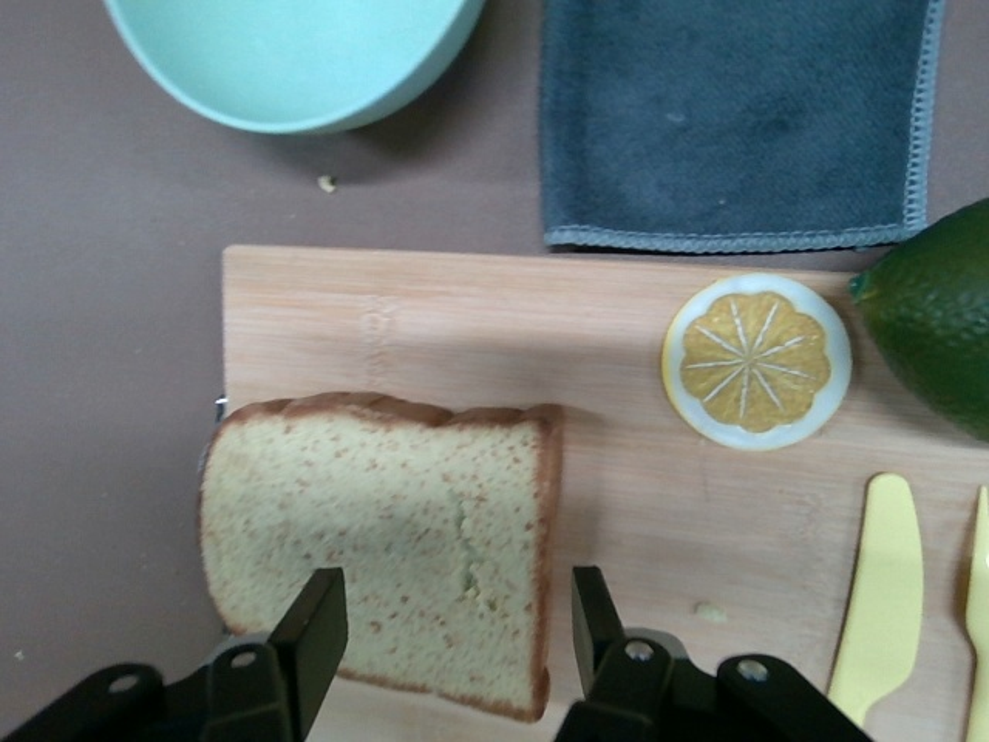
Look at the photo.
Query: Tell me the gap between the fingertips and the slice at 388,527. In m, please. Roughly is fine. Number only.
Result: 0.06
